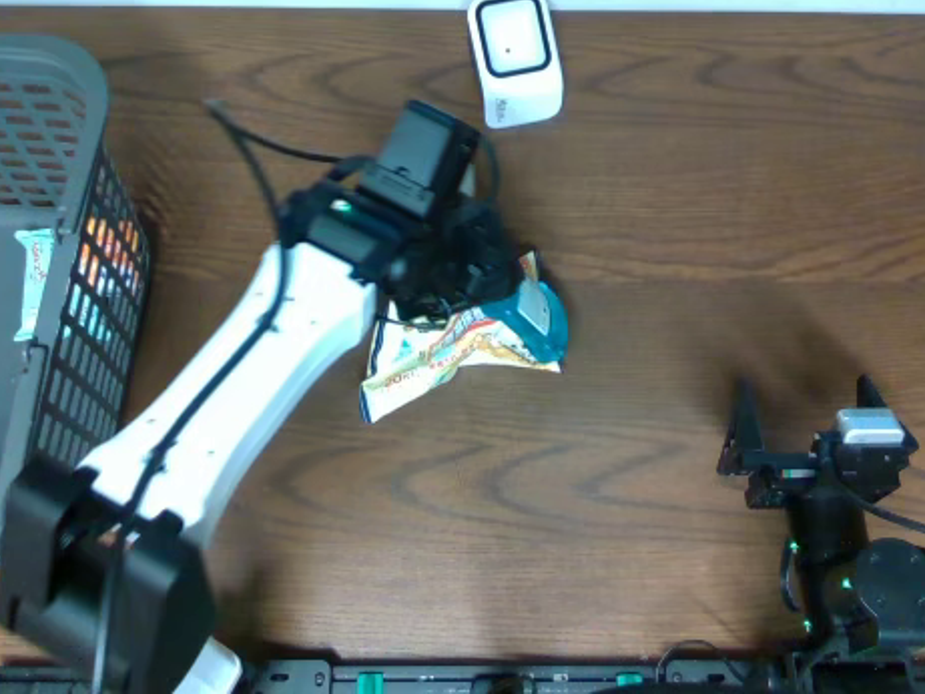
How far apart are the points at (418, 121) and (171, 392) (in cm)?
23.5
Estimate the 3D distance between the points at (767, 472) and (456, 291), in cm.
27.4
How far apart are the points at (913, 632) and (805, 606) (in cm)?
10.7
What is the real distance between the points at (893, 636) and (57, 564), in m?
0.50
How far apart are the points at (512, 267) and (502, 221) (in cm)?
3.6
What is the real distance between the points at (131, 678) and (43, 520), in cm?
9.0
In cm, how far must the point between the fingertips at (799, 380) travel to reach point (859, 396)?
5.0
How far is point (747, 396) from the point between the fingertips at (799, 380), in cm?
5.6
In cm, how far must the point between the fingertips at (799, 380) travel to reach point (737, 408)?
5.8
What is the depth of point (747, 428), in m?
0.72
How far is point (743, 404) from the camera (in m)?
0.74
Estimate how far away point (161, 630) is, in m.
0.42
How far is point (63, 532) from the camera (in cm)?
46.8
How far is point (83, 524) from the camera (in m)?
0.48
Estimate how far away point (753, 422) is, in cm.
72.1
